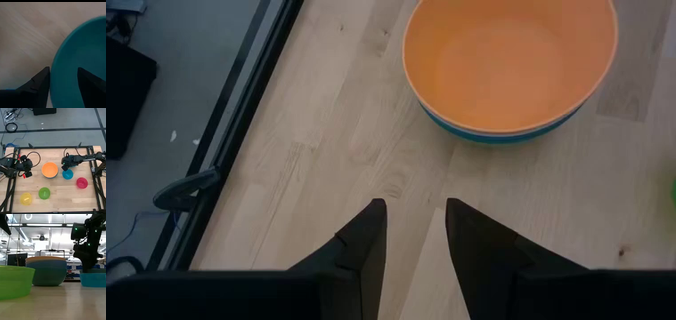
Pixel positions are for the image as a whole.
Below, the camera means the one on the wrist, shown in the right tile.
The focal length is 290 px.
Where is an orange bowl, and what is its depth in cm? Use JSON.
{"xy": [511, 61], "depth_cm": 27.6}
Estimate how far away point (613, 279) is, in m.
0.037
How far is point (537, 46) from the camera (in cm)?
26.7
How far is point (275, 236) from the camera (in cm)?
37.7
